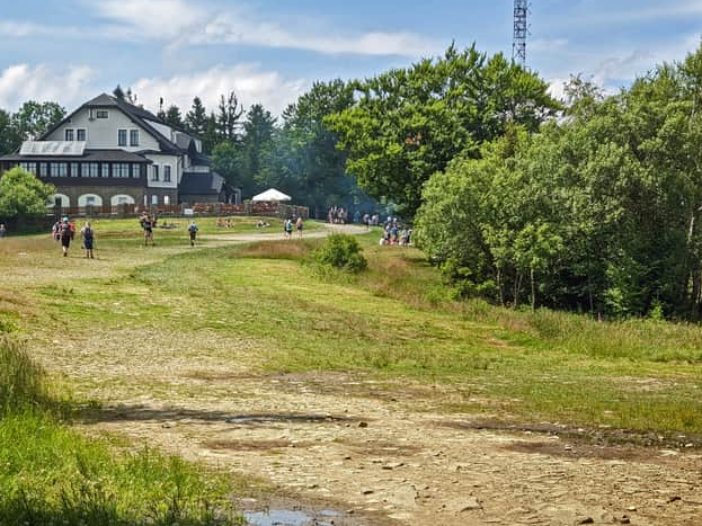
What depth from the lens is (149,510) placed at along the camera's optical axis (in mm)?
10104

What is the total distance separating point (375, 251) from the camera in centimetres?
6707

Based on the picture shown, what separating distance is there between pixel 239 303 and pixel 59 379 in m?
17.8

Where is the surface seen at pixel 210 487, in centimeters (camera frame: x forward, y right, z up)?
(1158, -163, -260)

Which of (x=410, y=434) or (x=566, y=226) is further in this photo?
(x=566, y=226)

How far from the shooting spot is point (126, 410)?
675 inches

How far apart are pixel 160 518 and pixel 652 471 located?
6778 mm

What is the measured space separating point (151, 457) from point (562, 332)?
2541 cm

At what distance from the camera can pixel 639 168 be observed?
1850 inches

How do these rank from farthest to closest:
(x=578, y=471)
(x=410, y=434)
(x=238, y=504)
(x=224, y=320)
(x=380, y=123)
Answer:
(x=380, y=123)
(x=224, y=320)
(x=410, y=434)
(x=578, y=471)
(x=238, y=504)

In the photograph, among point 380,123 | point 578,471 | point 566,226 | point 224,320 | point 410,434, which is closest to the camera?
point 578,471

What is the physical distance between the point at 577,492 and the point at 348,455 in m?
3.42

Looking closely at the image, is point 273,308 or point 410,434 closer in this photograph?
point 410,434

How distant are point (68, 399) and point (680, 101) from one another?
3811 cm

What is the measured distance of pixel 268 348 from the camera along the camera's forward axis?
28.0 metres

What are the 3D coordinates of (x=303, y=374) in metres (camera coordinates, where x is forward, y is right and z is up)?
(23.95, -1.13, -2.67)

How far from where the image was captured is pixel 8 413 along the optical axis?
13677 millimetres

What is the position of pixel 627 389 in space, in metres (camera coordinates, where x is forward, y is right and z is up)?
(23.45, 6.40, -2.93)

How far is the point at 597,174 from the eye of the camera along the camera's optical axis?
47874mm

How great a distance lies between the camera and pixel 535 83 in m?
67.5

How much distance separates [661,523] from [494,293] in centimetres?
4221

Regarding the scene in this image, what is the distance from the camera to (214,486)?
1166 centimetres

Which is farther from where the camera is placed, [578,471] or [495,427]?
[495,427]
